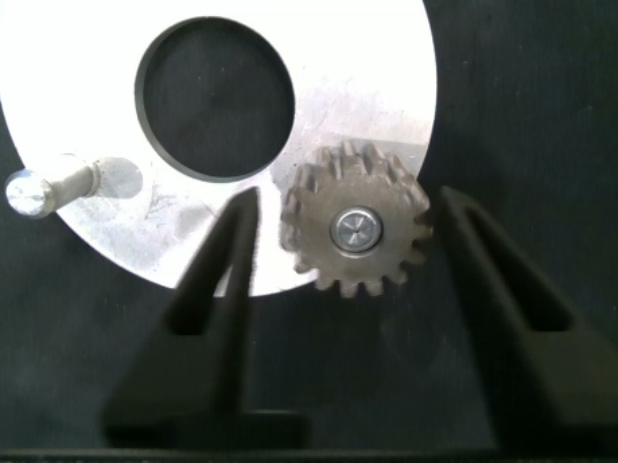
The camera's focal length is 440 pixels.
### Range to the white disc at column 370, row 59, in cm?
13.3 centimeters.

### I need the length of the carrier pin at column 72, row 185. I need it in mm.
29 millimeters.

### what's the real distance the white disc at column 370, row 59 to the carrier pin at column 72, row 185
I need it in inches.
4.0 inches.

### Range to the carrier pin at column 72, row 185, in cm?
13.8 centimeters.

